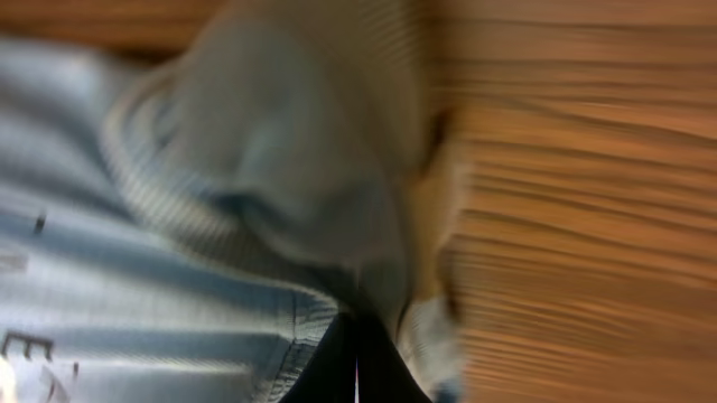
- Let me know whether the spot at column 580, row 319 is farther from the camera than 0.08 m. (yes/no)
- Yes
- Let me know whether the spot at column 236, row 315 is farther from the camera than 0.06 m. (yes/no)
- Yes
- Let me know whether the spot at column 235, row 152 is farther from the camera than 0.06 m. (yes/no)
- Yes
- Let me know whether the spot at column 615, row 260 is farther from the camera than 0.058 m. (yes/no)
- Yes
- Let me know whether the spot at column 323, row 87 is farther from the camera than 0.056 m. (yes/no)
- Yes
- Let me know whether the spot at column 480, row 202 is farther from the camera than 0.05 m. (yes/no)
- Yes
